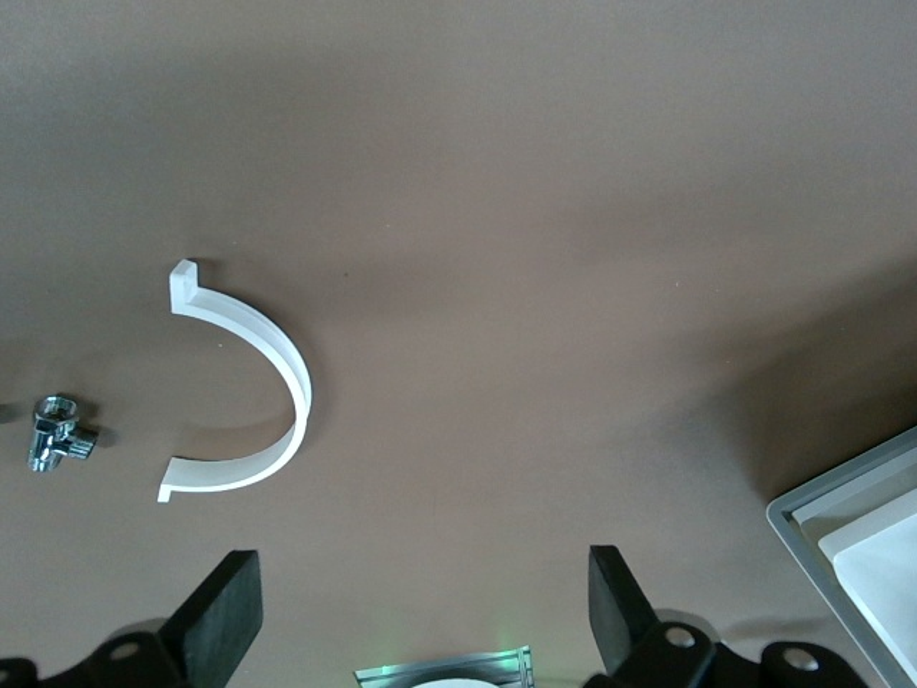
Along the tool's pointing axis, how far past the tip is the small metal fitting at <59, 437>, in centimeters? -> 21.5 cm
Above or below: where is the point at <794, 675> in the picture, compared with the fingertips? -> below
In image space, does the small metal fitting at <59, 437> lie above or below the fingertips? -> above
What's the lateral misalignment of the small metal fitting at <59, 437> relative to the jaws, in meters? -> 0.269 m left
